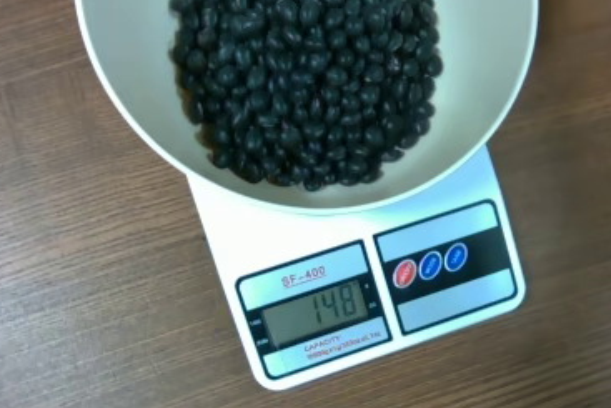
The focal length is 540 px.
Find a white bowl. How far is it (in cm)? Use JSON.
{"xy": [486, 9], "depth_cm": 23.4}
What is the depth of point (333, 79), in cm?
23.6
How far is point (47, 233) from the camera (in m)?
0.278
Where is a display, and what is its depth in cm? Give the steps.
Location: (310, 315)
Endpoints: (268, 329), (363, 298)
Apparent size = sqrt((363 - 268)**2 + (329 - 298)**2) = 100 px
Physical size ~ 5.1 cm
Distance from the camera = focal length * physical size / apparent size = 540 * 5.1 / 100 = 27.5 cm
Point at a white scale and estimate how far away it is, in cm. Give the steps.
Location: (350, 287)
Endpoints: (225, 288), (502, 197)
Apparent size = sqrt((502 - 225)**2 + (288 - 197)**2) = 292 px
Physical size ~ 15.1 cm
Distance from the camera = focal length * physical size / apparent size = 540 * 15.1 / 292 = 27.9 cm
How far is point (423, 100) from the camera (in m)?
0.261
